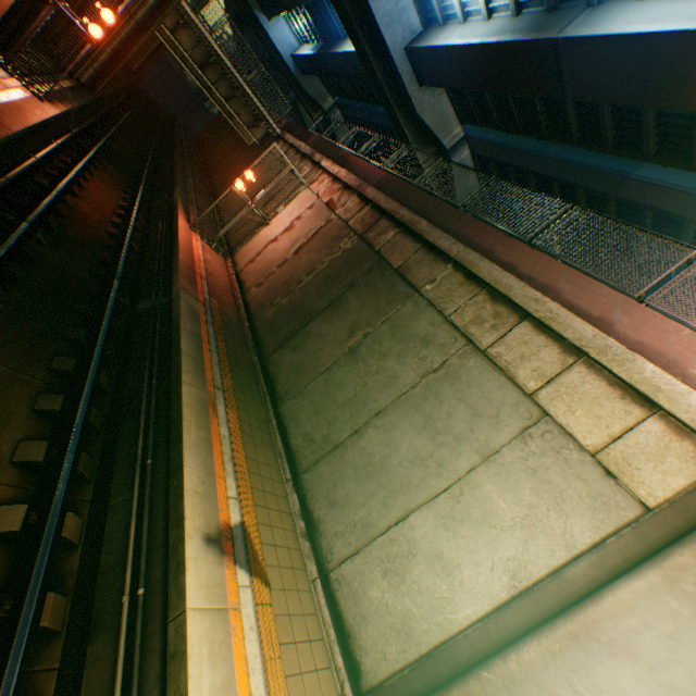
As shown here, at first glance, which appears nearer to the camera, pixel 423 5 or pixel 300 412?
pixel 300 412

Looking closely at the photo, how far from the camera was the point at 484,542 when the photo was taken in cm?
507

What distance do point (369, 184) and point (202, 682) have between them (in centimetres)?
1338

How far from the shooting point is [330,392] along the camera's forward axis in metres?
8.30

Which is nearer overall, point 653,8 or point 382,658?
point 382,658

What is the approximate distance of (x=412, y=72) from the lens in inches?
778

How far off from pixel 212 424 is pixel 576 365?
257 inches

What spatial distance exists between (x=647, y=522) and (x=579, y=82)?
1421 centimetres

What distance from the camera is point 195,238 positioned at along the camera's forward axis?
14148 millimetres

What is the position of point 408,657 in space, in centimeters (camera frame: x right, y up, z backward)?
(84, -433, -487)

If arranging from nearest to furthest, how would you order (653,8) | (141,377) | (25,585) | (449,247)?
(25,585), (141,377), (449,247), (653,8)

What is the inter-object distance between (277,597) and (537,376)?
5.35 metres

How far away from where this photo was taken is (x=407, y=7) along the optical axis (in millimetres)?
17906

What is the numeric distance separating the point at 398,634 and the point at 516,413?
3.76 metres

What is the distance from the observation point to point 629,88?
417 inches

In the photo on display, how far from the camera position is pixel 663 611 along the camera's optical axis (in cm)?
328

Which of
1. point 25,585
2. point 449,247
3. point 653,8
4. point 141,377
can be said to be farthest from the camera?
point 653,8

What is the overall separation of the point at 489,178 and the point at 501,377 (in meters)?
6.10

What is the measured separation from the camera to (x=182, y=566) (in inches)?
175

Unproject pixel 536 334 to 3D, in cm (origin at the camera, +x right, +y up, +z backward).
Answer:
(334, 24, -616)

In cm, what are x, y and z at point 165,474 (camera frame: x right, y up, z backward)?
(-299, -208, -571)

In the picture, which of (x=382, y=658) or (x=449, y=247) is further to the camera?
(x=449, y=247)

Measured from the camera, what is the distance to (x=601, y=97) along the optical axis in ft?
37.8
